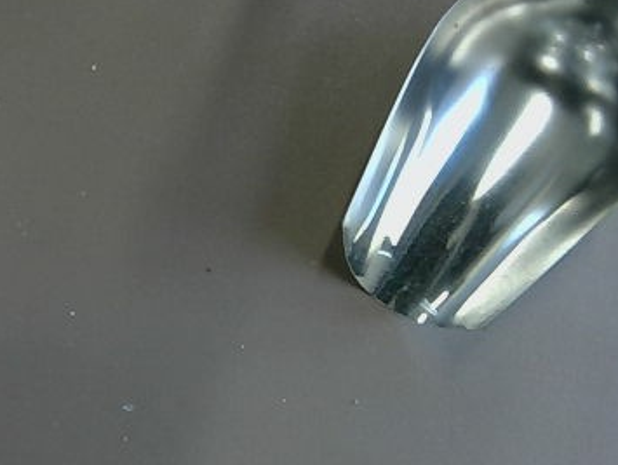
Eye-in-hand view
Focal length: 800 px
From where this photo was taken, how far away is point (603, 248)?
Close to 33.7 centimetres.
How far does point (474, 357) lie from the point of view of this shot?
I'd estimate 32.8 centimetres.
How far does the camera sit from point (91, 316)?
About 31.3 centimetres.
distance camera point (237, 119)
Around 32.6 centimetres.
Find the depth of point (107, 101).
Roughly 32.0 centimetres from the viewpoint.
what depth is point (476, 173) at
Close to 30.8 centimetres.
